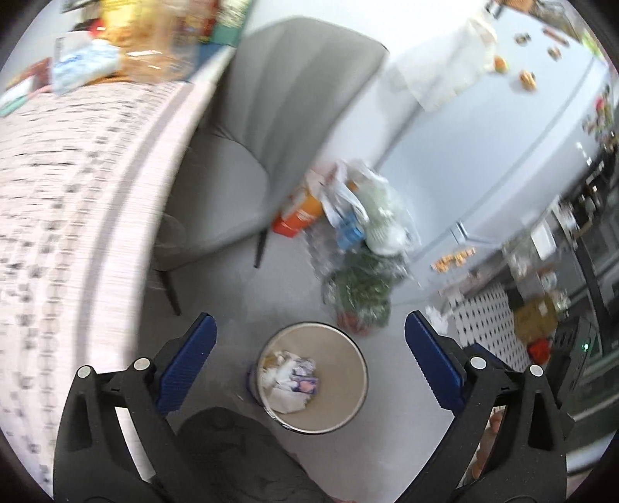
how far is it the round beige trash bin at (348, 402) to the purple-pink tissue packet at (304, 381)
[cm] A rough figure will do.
19
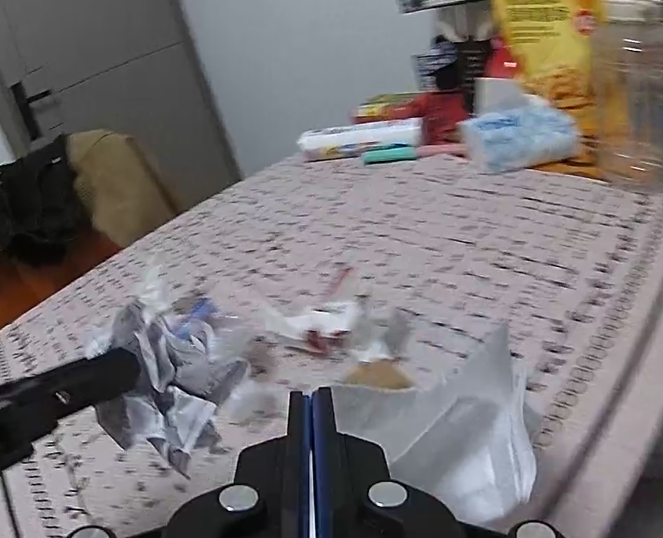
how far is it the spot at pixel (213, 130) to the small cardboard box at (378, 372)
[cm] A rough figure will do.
196
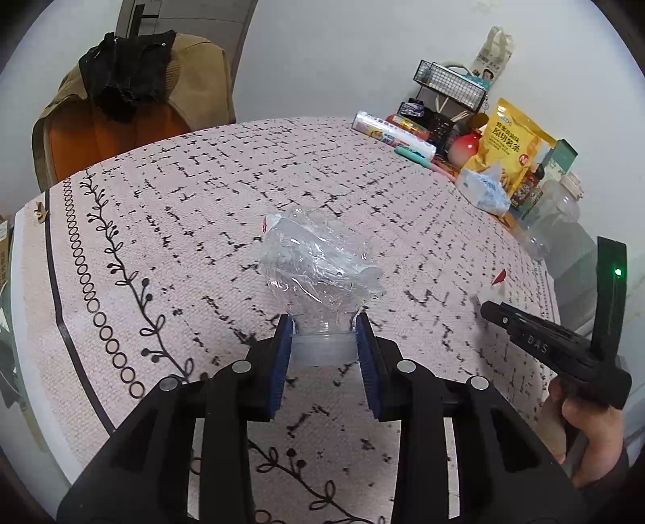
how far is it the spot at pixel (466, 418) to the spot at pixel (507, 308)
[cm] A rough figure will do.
19
